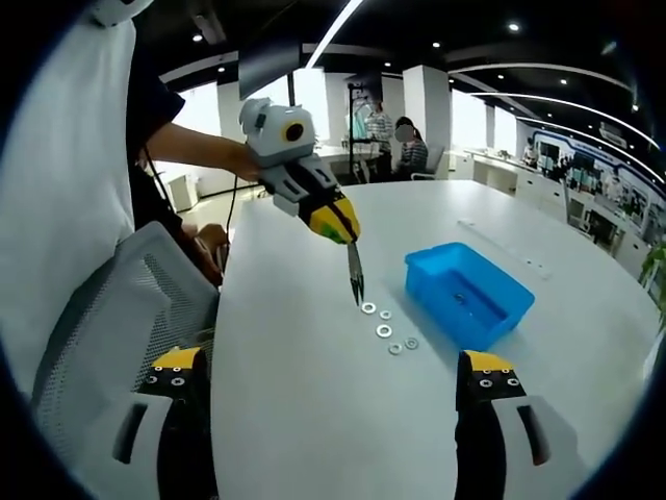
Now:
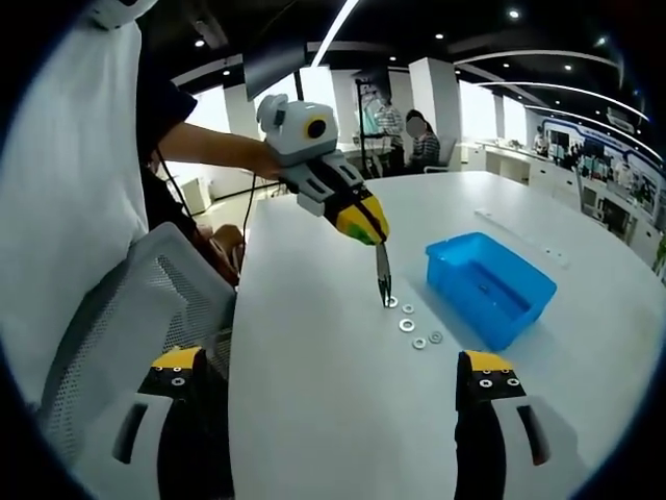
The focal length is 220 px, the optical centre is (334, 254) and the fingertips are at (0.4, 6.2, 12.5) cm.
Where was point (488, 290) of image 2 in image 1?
[465, 298]
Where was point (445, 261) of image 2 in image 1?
[424, 270]
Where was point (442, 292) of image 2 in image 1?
[420, 299]
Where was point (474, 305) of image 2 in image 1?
[450, 314]
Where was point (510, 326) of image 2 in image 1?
[484, 335]
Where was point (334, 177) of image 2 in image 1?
[309, 179]
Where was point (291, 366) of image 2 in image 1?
[271, 366]
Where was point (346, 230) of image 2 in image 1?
[318, 230]
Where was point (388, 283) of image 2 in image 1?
[360, 283]
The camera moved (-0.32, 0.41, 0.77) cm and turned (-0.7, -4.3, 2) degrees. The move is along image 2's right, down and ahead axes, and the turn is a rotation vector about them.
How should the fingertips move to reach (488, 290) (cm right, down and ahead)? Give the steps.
In image 1: (465, 298)
Lens distortion: too large to triangulate
Estimated depth: about 25.2 cm
Right of the camera: about 21.8 cm
Down from the camera: about 5.0 cm
From the fingertips = (right, down, depth) - fingertips = (21.8, 5.0, 25.2) - (0.4, 6.2, 12.5) = (21.4, -1.2, 12.7) cm
Between the fingers? no
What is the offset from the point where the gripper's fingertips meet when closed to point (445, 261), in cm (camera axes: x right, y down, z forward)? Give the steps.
In image 1: (424, 270)
Lens distortion: small
Corrected for the turn = (424, 270) rotated by (0.7, 4.3, -2) degrees = (444, 264)
Disparity in y = 264 - 261 = 3 px, too small to triangulate
Estimated depth: about 24.1 cm
Right of the camera: about 13.5 cm
Down from the camera: about 0.8 cm
From the fingertips = (right, down, depth) - fingertips = (13.5, 0.8, 24.1) - (0.4, 6.2, 12.5) = (13.1, -5.4, 11.6) cm
Between the fingers? no
